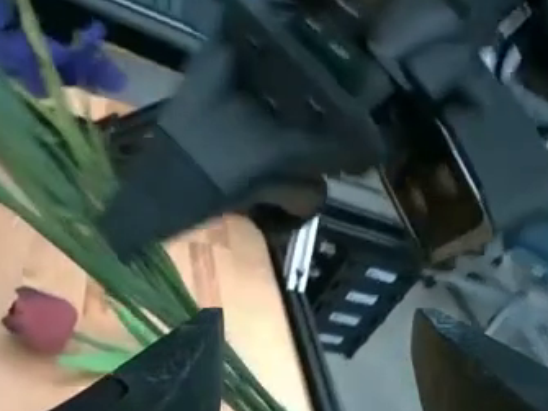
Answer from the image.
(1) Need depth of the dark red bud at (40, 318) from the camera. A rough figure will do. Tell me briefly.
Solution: The distance from the camera to the dark red bud at (40, 318) is 0.34 m.
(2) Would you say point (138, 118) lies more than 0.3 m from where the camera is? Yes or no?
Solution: Yes.
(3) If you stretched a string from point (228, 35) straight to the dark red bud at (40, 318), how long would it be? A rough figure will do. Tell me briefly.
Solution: Measured point to point, point (228, 35) and the dark red bud at (40, 318) are 0.26 m apart.
